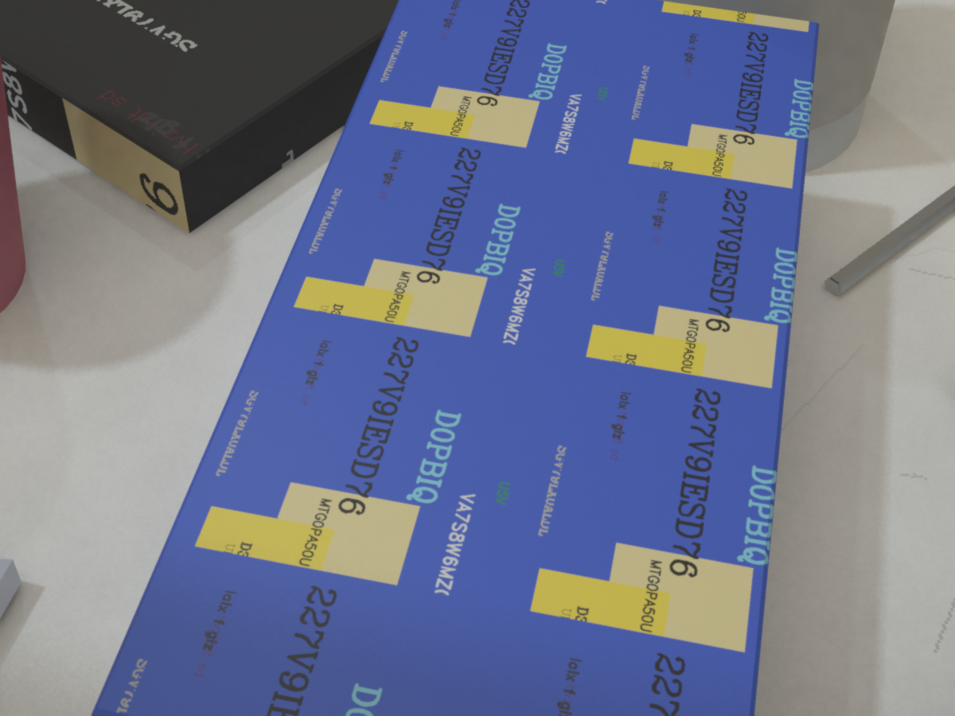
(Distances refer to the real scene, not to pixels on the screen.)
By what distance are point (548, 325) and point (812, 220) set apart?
0.134m

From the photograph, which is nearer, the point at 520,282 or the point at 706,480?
the point at 706,480

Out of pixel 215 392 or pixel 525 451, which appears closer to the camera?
pixel 525 451

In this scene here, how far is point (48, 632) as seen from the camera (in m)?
0.288

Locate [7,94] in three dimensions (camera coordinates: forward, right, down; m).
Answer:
(0.385, -0.124, -0.069)

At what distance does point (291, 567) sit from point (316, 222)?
79mm

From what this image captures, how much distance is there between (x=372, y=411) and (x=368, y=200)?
0.054 m

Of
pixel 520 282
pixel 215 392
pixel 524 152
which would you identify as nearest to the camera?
pixel 520 282

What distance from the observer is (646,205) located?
28.6 cm

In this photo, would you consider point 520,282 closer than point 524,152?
Yes

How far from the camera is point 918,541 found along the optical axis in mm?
307

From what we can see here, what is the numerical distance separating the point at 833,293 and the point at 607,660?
0.163m

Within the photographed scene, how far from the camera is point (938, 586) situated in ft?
0.981

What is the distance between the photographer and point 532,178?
11.45 inches

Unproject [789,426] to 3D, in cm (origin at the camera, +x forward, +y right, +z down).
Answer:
(32.7, 7.0, 1.5)

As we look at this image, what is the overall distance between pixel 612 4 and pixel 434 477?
5.51 inches

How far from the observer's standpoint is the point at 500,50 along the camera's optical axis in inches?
12.55

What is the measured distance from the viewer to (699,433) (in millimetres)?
248

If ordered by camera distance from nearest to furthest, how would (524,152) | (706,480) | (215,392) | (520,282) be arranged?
(706,480) < (520,282) < (524,152) < (215,392)

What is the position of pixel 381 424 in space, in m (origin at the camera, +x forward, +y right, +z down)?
(0.248, -0.016, 0.011)

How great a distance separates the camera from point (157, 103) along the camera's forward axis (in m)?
0.364

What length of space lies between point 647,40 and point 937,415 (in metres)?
0.106

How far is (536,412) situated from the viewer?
0.821 feet
